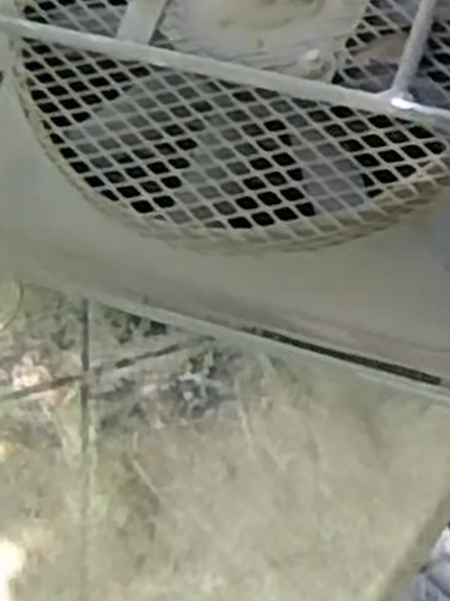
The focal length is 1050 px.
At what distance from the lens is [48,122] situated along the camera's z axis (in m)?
0.525

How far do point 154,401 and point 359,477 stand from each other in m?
0.127

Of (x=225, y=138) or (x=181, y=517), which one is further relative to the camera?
(x=181, y=517)

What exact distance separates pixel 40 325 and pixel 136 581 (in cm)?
16.2

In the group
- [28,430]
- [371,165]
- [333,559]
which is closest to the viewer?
[371,165]

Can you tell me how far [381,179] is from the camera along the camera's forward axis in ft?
1.549

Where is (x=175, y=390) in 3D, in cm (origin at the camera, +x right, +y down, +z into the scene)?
(-2.8, 5.1, 63.0)

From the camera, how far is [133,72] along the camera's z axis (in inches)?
20.44

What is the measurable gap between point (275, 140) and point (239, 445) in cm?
20.0

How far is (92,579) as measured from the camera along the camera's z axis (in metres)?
0.612

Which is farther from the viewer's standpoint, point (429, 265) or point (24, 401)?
point (24, 401)

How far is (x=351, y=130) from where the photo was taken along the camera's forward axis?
1.574 feet

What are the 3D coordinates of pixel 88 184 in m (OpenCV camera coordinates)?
(-0.066, -0.056, 0.512)

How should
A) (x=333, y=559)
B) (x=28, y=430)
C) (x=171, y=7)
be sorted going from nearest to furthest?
(x=171, y=7), (x=333, y=559), (x=28, y=430)

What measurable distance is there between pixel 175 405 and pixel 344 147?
21.4 cm

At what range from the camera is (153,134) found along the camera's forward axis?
0.507 metres

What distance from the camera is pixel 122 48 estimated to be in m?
0.514

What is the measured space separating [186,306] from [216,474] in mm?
111

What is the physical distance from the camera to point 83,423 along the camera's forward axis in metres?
0.636

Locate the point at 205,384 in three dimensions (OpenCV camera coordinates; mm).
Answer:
(-11, 48, 627)

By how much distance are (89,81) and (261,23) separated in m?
0.091

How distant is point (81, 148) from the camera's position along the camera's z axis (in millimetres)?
515

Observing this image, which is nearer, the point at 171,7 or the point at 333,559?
the point at 171,7
